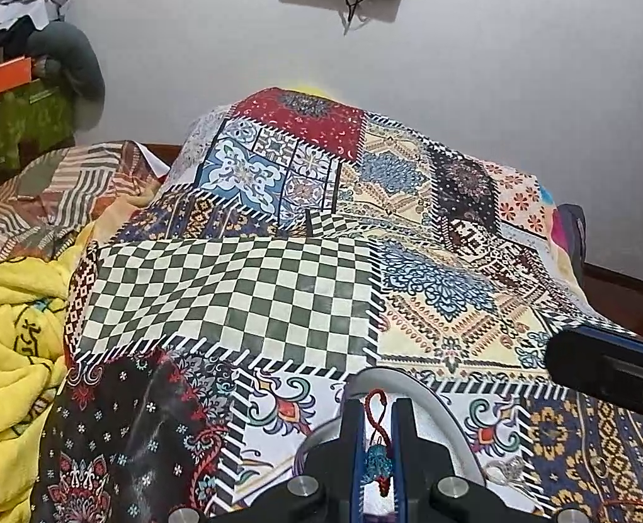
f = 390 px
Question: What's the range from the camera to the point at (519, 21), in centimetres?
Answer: Maybe 110.2 centimetres.

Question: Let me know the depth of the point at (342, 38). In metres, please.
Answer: Maybe 1.231 metres.

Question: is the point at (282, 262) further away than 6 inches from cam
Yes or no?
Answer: yes

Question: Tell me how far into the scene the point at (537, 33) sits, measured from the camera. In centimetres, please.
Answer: It's 111.4 centimetres away.

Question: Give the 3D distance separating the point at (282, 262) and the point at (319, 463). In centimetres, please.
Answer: Around 22.6 centimetres.

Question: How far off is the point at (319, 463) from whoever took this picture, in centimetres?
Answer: It's roughly 8.5 centimetres from the lens.

